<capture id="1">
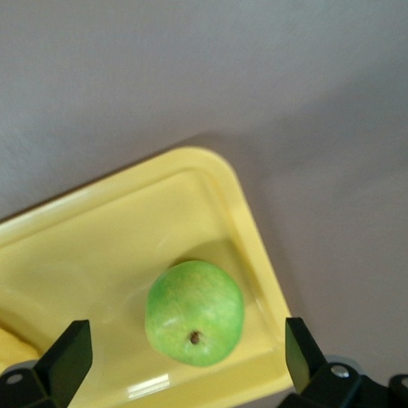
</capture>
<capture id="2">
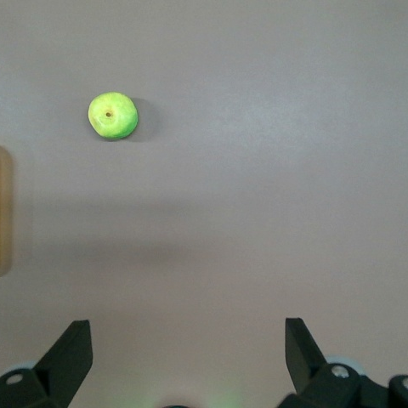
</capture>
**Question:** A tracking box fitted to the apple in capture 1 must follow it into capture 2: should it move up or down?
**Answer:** up

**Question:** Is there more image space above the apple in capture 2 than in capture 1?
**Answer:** no

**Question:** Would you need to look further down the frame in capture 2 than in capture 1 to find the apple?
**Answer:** no

